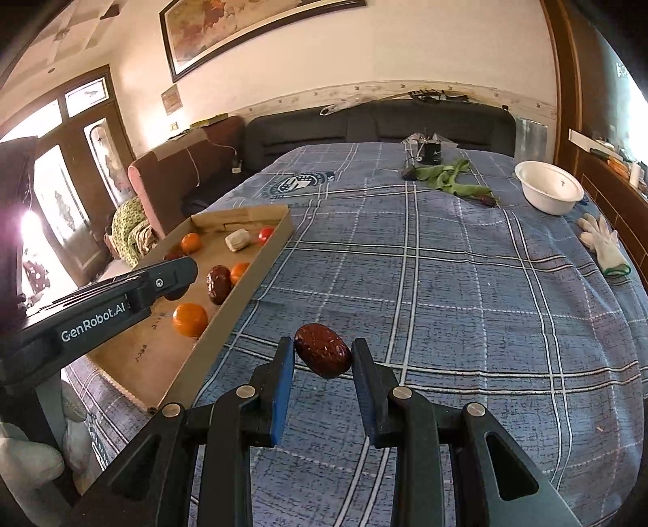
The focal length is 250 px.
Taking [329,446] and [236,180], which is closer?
[329,446]

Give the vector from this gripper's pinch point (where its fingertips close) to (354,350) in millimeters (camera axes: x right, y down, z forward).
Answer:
(15, -4, -19)

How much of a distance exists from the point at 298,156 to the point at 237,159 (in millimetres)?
1175

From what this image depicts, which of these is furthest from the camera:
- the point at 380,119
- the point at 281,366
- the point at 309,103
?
the point at 309,103

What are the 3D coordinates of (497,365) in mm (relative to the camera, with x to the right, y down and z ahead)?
(144, 70, 156)

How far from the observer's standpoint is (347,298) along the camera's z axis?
244 mm

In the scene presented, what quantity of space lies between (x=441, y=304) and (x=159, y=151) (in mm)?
1666

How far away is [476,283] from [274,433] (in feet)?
0.79

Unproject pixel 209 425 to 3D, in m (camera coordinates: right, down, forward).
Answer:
(-0.035, 0.046, 0.064)

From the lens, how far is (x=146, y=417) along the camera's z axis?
0.15m

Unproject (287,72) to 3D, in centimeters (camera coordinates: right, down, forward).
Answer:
(-22.7, -146.0, 129.7)

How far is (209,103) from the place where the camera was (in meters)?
1.66

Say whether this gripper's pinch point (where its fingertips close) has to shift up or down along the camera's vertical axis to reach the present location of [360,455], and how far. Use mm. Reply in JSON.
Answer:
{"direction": "down", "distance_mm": 80}

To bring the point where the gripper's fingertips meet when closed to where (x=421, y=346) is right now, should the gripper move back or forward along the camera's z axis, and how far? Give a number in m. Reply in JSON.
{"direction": "forward", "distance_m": 0.060}

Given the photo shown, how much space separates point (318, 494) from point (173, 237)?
1.331ft

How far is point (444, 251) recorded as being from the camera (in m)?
0.27

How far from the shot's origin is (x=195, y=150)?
135.6 centimetres

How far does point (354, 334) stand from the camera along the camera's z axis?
0.21 metres

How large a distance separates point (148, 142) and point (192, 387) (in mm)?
3410

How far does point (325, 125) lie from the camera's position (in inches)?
50.09

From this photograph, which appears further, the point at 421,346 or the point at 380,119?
the point at 380,119

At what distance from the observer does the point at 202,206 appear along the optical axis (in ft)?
4.40

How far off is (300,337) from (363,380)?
0.138 ft

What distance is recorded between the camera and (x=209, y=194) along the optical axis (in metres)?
1.38

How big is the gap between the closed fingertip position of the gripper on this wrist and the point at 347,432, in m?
0.07

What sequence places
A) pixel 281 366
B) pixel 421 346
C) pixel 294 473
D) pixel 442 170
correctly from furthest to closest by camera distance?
pixel 442 170 > pixel 421 346 > pixel 294 473 > pixel 281 366

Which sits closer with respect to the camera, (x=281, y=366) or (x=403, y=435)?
(x=403, y=435)
